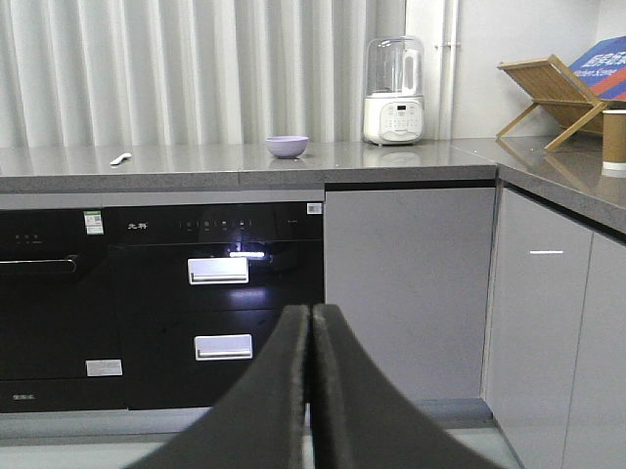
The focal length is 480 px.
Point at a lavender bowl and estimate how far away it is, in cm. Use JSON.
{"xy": [286, 146], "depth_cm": 139.5}
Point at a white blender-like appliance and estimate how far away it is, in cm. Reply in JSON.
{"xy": [394, 95], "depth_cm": 164.0}
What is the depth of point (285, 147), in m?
1.397
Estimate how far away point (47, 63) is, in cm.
181.5
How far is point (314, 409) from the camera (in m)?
0.098
